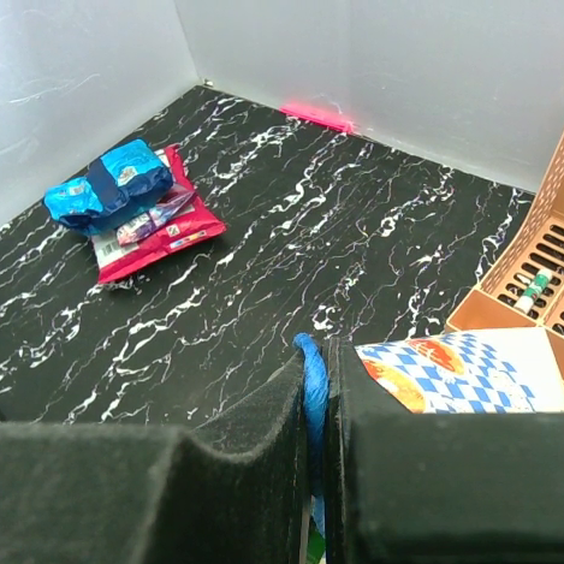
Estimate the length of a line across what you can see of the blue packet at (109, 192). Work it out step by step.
Physical size ≈ 16.0 cm
Opposite edges: (61, 223), (160, 160)
Apparent size = √((160 − 61)² + (223 − 160)²) = 117 px
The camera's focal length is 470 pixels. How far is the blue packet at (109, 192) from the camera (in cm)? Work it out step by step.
Distance from the camera = focal length × physical size ÷ apparent size = 470 × 16.0 ÷ 117 = 64.3 cm
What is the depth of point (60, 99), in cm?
80.8
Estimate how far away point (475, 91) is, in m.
0.72
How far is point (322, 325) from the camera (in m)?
0.63
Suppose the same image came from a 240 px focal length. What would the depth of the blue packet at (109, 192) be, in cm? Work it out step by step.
Distance from the camera = focal length × physical size ÷ apparent size = 240 × 16.0 ÷ 117 = 32.8 cm
